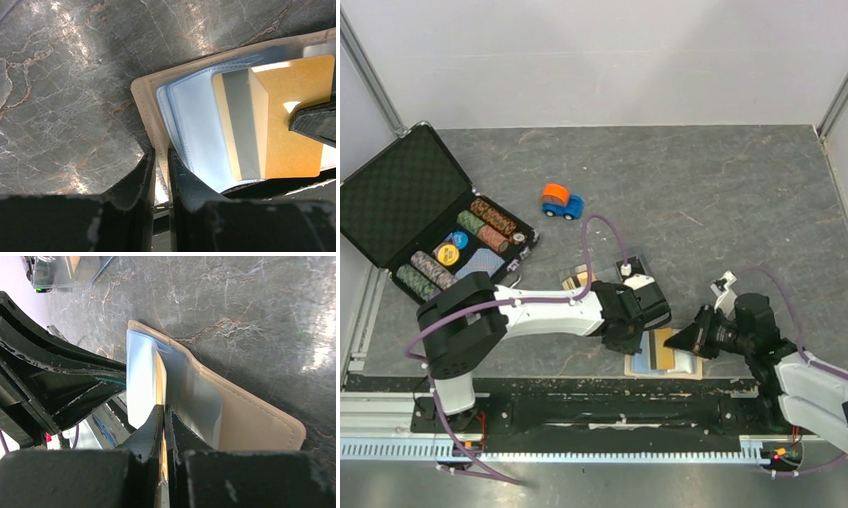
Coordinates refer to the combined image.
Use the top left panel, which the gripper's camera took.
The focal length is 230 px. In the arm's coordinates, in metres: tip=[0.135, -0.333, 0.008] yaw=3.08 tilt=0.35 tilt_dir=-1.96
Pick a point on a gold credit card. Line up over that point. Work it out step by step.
Gold credit card: at (296, 152)
Where the gripper would land: (160, 152)
Offset right in the image ≈ 0.077 m
Offset up in the image ≈ 0.013 m
Image right, in the arm's axes = (cos(yaw), sin(yaw)) = (cos(3.08), sin(3.08)) = (-0.998, 0.062)
Image up, in the arm's axes = (-sin(yaw), cos(yaw)) = (-0.062, -0.998)
Move = offset right × image right + offset up × image up = 0.077 × (-0.998, 0.062) + 0.013 × (-0.062, -0.998) = (-0.078, -0.008) m
Target = tip + move = (0.135, -0.333) + (-0.078, -0.008) = (0.057, -0.341) m
Length of the move = √((-0.078)² + (-0.008)²) = 0.078 m
Already lined up (within 0.02 m)? 0.078 ≥ 0.02, so no
